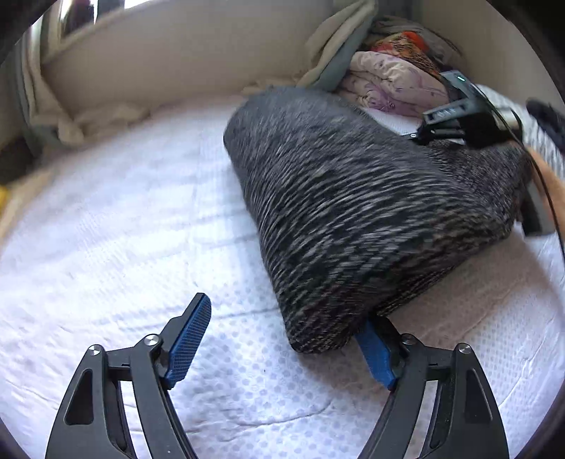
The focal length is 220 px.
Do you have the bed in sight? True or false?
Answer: True
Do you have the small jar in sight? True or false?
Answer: False
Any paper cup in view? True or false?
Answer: False
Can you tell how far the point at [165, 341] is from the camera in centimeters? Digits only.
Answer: 7.1
